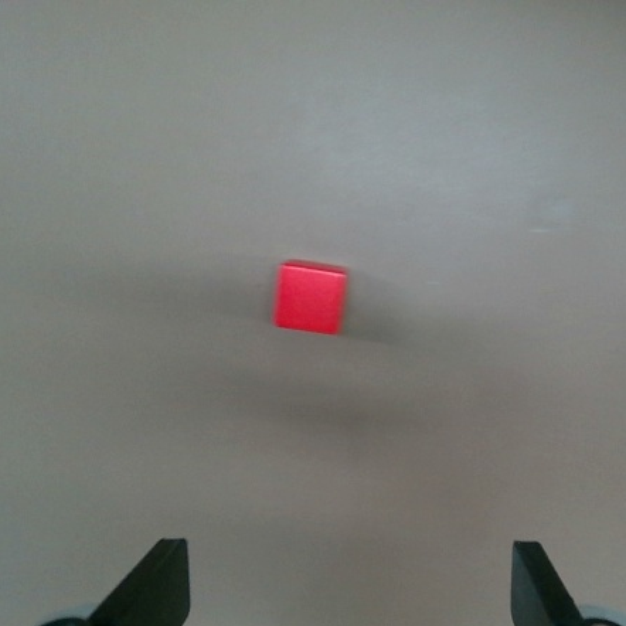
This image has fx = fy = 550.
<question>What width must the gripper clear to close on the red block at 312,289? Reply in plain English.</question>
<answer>That'd be about 52mm.</answer>
